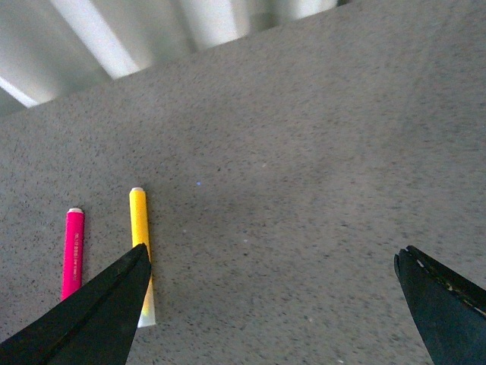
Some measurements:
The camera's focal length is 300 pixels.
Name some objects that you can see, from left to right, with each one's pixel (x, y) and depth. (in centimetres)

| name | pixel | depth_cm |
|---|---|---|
| pink marker | [72, 268] | 30.2 |
| yellow marker | [137, 197] | 31.6 |

